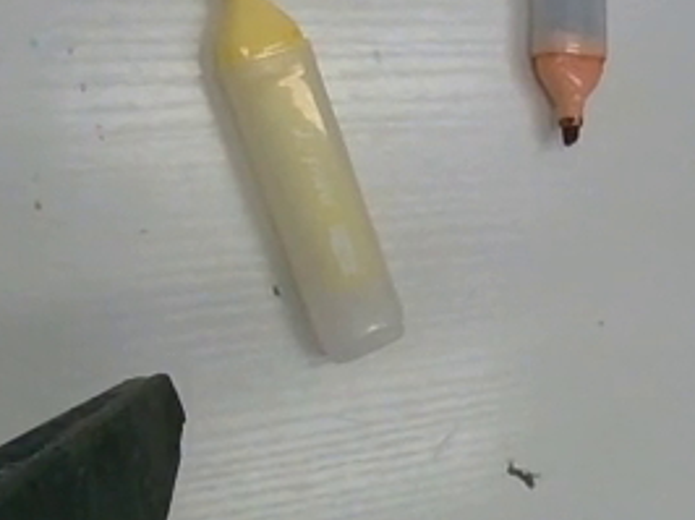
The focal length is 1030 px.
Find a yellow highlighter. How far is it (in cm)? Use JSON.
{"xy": [265, 64], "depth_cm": 24.1}
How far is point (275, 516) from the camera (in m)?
0.257
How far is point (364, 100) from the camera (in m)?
0.268
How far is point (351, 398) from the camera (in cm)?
26.8
